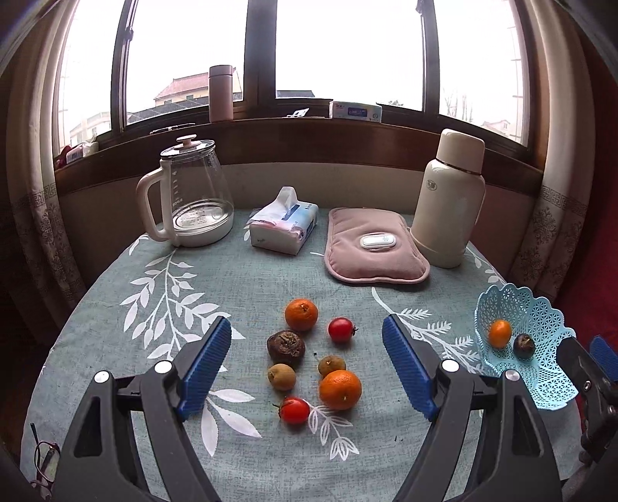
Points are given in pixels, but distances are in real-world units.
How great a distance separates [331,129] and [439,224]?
33.9 cm

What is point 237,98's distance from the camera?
0.592 meters

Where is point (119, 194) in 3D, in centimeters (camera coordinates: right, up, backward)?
(-59.3, 19.3, -56.5)

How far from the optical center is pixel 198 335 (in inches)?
10.29

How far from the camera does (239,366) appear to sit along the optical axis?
0.232 meters

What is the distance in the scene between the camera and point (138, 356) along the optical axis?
0.217m

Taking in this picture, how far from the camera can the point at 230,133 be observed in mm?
520

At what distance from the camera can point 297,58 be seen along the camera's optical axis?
1.749 ft

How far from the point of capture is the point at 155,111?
0.592 m

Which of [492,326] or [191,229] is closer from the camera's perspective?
[492,326]

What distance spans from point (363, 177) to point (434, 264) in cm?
30.1

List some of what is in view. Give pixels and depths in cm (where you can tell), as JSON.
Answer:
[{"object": "dark wrinkled fruit", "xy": [286, 346], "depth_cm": 23.7}, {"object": "cream thermos", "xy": [450, 204], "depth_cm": 34.3}, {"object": "light blue lattice basket", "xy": [541, 320]}, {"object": "tissue pack", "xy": [284, 224], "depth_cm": 40.1}, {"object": "glass kettle", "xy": [193, 200]}]

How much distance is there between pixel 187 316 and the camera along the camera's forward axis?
0.928 feet

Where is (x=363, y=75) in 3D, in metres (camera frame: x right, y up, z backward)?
(0.173, 0.547, -0.559)

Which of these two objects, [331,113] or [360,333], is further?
[331,113]

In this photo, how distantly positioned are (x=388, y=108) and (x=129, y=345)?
0.827 metres

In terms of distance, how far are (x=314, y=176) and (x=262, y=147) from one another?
0.151m

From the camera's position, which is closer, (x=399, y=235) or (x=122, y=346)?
(x=122, y=346)
